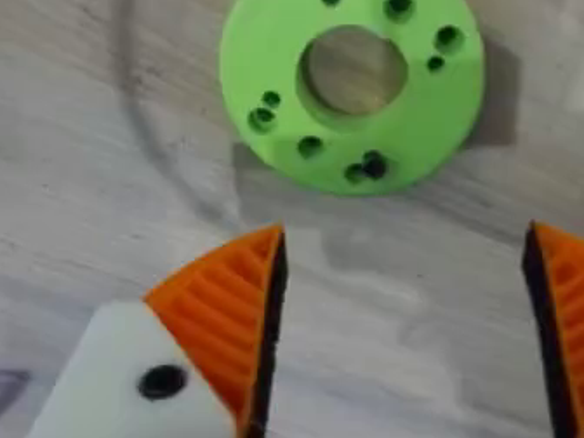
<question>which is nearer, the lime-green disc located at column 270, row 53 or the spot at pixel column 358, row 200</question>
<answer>the lime-green disc located at column 270, row 53</answer>
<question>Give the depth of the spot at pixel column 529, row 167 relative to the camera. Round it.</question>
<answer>24 centimeters</answer>
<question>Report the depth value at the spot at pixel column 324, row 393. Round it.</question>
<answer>31 centimeters</answer>
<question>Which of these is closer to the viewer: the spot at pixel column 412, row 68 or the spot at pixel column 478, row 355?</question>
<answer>the spot at pixel column 412, row 68</answer>
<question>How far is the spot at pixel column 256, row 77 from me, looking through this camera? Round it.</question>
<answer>21 centimeters</answer>
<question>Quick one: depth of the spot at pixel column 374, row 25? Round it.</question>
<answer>20 centimeters</answer>
